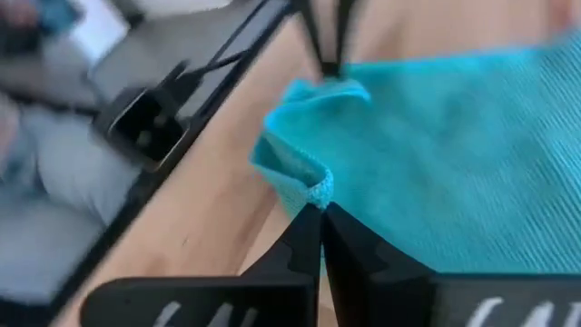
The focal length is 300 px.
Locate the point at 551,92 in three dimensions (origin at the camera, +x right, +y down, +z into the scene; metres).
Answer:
(0.135, -0.038, 0.152)

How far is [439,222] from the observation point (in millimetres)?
130

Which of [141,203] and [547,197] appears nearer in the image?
[547,197]

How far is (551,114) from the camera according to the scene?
0.475 feet

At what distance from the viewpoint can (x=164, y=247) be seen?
0.18 metres

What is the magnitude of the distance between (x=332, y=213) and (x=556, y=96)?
14.5 cm

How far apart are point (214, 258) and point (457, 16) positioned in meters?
0.25

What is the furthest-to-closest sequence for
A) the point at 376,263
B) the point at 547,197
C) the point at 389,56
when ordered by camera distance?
the point at 389,56 > the point at 547,197 > the point at 376,263

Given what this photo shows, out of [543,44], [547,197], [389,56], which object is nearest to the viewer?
[547,197]

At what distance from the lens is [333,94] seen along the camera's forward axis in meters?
0.18

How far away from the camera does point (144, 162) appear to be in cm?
19.5

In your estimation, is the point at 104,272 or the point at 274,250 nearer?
the point at 274,250

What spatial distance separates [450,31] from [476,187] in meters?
0.14

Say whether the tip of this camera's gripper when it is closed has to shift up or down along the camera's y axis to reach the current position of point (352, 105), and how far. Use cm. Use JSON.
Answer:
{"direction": "up", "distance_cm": 5.5}

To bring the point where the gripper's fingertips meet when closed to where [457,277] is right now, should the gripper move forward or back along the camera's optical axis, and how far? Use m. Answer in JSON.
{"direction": "back", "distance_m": 0.074}

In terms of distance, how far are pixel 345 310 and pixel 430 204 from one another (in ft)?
0.27

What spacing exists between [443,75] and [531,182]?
8.1 cm

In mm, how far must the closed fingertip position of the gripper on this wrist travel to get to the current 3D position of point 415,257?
49

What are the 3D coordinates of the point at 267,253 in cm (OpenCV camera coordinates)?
(-0.6, 2.0, 6.8)

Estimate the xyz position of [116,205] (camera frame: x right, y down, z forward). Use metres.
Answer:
(-0.132, 0.030, 0.217)

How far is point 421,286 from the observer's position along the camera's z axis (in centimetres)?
3.8

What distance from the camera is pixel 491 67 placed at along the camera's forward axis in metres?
0.17

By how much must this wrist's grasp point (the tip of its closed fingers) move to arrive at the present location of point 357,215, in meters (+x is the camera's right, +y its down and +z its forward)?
(0.020, 0.006, 0.031)

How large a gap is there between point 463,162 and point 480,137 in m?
0.02

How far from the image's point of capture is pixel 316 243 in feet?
0.24

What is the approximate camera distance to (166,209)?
0.653 feet
